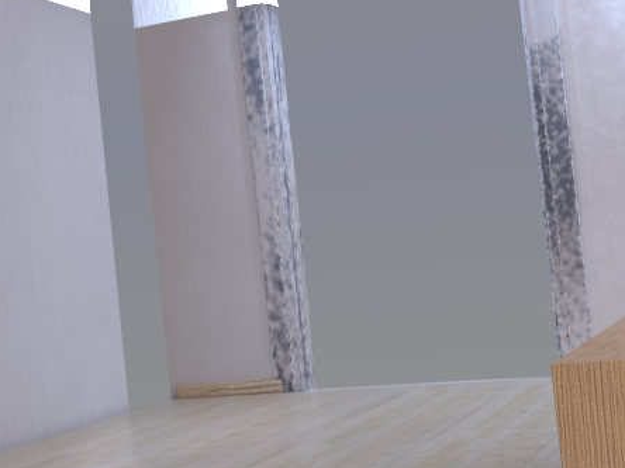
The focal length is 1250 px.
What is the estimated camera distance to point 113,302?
13.0ft

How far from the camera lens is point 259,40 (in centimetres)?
420

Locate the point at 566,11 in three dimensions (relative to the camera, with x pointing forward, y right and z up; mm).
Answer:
(3881, 761, 672)

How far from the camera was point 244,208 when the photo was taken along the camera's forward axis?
4.23 metres

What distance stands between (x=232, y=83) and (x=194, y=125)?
0.20m

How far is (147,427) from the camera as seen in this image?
3.53m

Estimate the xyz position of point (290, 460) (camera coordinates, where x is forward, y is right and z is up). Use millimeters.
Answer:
(2696, -48, -488)

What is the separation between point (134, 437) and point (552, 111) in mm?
1612

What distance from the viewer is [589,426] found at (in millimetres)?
1065

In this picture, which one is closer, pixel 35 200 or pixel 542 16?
pixel 35 200

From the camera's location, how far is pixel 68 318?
369cm

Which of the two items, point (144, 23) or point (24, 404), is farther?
point (144, 23)

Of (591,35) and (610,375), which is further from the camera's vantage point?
(591,35)

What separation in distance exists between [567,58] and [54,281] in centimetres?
169

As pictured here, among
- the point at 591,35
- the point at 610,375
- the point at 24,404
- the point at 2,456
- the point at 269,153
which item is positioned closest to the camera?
the point at 610,375

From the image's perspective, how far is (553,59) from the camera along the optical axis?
3.88 m

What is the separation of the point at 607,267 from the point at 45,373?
66.8 inches

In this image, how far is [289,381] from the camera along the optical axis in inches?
164

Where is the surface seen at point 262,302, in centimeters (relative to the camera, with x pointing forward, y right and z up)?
(421, -17, -23)

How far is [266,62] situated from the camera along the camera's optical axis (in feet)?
13.8

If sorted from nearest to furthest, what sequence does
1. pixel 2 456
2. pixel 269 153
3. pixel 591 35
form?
pixel 2 456, pixel 591 35, pixel 269 153

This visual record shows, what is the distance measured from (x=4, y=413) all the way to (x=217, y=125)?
1366 millimetres

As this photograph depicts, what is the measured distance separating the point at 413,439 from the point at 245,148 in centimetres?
162
